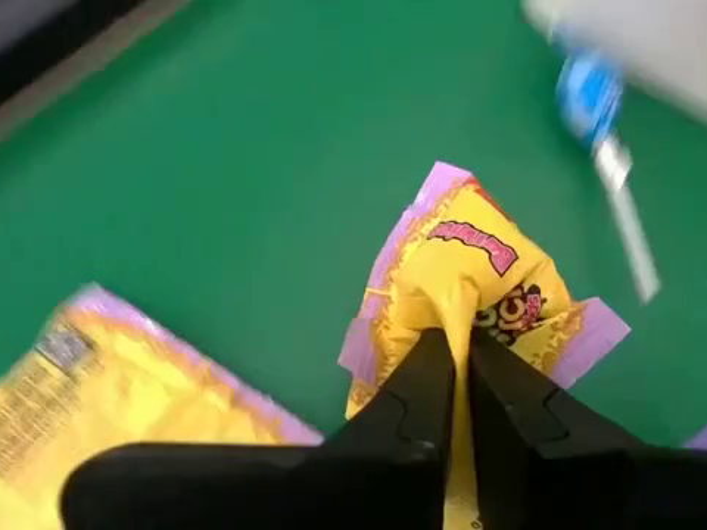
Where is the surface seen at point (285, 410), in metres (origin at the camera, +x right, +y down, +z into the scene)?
(-0.018, 0.038, 0.128)

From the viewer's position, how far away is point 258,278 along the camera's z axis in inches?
5.53

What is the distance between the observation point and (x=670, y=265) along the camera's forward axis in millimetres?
134

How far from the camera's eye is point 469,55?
0.524 feet

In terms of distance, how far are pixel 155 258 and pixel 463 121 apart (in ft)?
0.340

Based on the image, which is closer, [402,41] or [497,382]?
[497,382]

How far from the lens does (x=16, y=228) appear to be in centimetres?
15.0

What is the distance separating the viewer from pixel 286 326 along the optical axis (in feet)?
0.446

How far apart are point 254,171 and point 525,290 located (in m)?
0.092

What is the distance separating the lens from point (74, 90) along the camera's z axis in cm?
16.3

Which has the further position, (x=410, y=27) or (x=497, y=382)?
(x=410, y=27)

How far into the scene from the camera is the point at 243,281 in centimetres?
14.0

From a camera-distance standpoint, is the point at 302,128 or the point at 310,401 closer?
the point at 310,401

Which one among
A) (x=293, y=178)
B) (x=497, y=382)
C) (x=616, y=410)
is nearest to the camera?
(x=497, y=382)

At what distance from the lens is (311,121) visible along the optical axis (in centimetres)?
15.5

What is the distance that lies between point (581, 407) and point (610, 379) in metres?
0.071

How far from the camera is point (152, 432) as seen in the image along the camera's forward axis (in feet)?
0.393

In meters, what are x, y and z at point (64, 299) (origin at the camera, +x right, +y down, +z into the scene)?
(-0.082, 0.010, 0.142)

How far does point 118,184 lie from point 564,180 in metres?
0.138

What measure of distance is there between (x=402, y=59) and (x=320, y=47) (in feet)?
0.093

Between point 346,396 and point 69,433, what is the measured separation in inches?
2.68

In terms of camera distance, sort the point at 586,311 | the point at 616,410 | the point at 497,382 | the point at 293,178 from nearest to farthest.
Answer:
the point at 497,382
the point at 586,311
the point at 616,410
the point at 293,178

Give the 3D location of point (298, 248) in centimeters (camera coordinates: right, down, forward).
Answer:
(-1.6, -0.5, 14.2)
